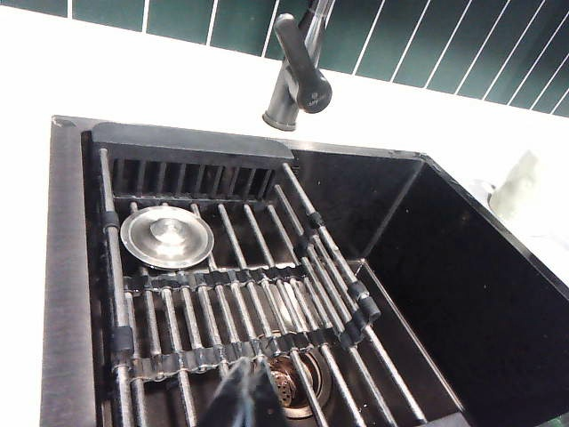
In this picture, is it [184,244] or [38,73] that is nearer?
[184,244]

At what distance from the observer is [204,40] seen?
0.510 meters

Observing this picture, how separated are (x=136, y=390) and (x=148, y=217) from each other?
17.4 cm

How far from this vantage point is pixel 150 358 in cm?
30.3

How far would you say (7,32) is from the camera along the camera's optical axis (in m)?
0.422

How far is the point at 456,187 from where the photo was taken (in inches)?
21.90

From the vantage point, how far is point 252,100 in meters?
0.569

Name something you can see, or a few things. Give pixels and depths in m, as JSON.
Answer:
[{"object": "sink rack", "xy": [223, 303], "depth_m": 0.363}]

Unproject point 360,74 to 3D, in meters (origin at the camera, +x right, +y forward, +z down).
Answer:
(0.107, 0.633, -0.219)

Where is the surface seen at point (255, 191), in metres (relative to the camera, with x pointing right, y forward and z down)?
(-0.044, 0.484, -0.028)

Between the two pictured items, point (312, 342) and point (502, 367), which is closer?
point (312, 342)

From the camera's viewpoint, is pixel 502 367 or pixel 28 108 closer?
pixel 28 108

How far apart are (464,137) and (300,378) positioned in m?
0.590

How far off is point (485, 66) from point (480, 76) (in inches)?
0.72

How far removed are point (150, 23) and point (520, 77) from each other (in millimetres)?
671

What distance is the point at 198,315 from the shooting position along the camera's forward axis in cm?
35.8

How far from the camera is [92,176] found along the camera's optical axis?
1.197ft

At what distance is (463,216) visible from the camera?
1.763 ft
